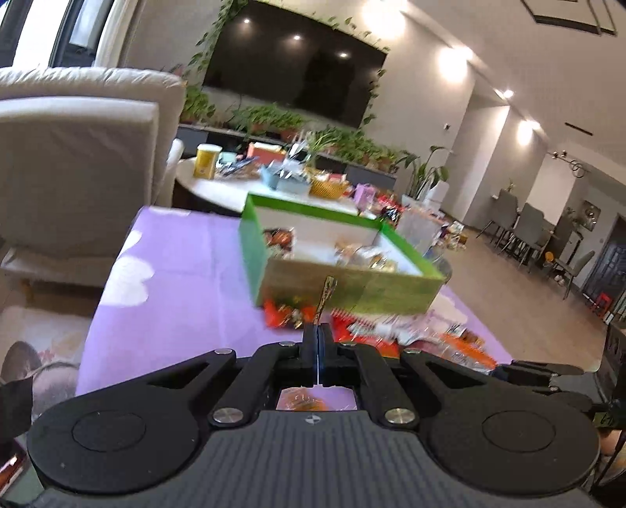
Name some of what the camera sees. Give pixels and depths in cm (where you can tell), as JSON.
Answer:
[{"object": "flat dark snack packet", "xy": [325, 296]}, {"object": "cluttered side table", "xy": [234, 176], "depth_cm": 109.0}]

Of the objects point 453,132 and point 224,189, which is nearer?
point 224,189

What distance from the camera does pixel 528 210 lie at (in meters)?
3.230

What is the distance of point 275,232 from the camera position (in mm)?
462

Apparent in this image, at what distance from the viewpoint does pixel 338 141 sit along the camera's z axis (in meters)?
2.707

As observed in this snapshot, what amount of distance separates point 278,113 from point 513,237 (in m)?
4.007

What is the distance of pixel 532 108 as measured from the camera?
3.028 m

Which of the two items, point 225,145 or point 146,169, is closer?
point 146,169

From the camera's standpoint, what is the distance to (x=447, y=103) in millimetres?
2954

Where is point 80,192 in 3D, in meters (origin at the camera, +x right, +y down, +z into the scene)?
(-0.527, -0.160, 0.498)

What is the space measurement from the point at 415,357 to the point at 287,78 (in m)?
2.758

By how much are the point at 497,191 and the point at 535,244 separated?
1.194 m

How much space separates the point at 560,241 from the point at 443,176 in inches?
113.96

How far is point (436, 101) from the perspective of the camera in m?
2.885

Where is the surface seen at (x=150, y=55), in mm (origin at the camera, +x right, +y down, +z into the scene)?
(-1358, -1733, 1711)

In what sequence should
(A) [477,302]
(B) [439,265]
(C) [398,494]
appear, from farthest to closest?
(A) [477,302]
(B) [439,265]
(C) [398,494]

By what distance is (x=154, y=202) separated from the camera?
74.5 centimetres

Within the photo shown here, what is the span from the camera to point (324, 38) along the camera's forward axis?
2118 millimetres
